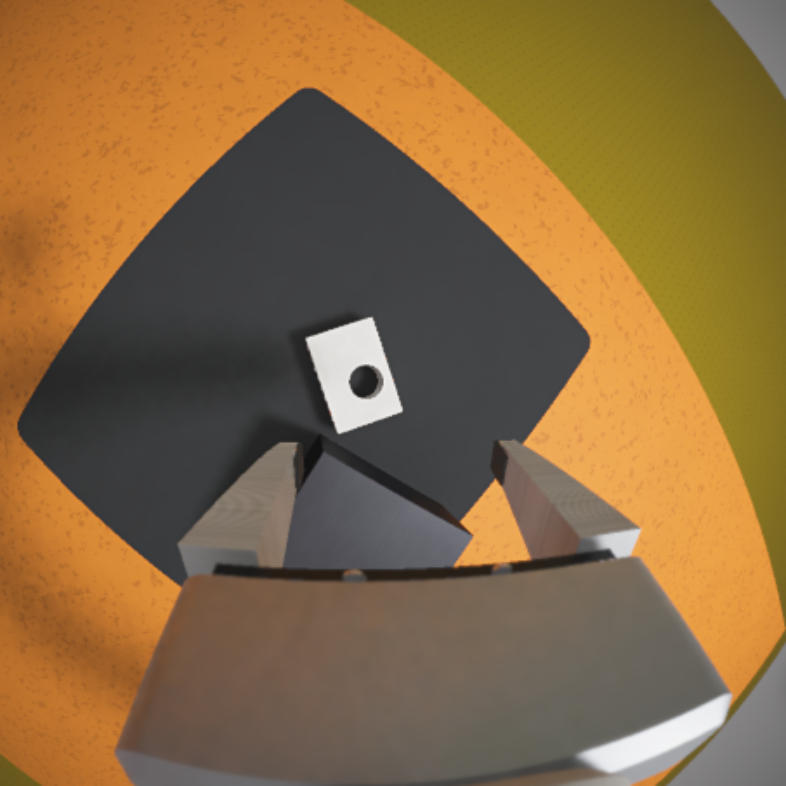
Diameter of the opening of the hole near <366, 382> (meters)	0.024 m
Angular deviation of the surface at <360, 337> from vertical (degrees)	90°
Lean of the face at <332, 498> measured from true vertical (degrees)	90°
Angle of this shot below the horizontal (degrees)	78°
